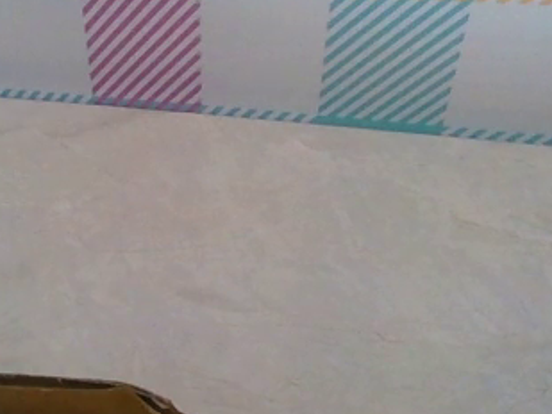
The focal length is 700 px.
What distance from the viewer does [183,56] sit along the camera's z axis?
1.721 ft

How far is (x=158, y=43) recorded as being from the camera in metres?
0.521

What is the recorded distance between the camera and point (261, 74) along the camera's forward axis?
1.724ft

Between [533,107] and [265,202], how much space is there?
0.207 metres

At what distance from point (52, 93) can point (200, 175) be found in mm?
178

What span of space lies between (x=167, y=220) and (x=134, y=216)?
0.066 ft

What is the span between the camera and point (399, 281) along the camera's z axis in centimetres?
38.6

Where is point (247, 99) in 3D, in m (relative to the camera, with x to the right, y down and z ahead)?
(-0.023, -0.079, 0.538)

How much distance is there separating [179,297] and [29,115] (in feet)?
0.736

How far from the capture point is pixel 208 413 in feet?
1.012

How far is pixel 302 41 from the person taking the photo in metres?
0.510

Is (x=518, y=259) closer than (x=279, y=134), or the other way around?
(x=518, y=259)

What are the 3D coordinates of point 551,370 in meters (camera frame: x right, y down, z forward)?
(0.127, 0.077, 0.343)

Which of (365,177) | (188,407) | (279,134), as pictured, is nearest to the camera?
(188,407)

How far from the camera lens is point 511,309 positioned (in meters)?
0.375

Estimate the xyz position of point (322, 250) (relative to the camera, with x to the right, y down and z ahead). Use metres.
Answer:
(0.025, 0.025, 0.403)

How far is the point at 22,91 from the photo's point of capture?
55.6cm

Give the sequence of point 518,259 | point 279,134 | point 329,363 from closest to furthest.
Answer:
point 329,363 < point 518,259 < point 279,134

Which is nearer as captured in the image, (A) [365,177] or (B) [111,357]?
(B) [111,357]

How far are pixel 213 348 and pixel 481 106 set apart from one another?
284 millimetres

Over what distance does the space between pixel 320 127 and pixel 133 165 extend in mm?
134

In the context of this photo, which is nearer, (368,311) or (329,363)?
(329,363)

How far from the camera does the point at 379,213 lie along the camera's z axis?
1.420 ft
